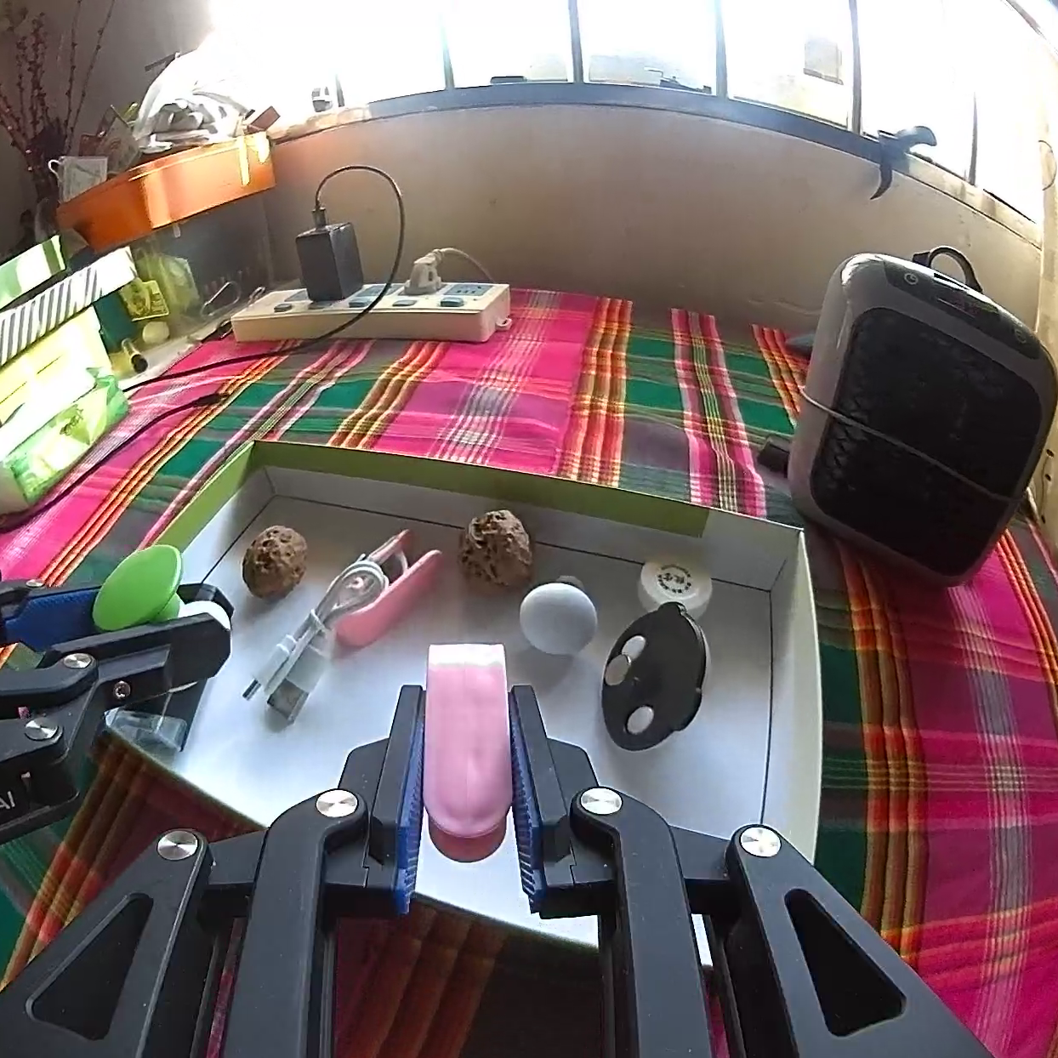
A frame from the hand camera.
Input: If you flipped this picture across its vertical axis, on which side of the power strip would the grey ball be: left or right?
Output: Left.
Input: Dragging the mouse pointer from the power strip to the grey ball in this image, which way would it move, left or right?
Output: Right.
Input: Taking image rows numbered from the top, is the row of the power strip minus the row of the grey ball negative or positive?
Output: Negative.
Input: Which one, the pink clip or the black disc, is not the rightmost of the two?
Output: The pink clip.
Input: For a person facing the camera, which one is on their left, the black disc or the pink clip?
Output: The black disc.
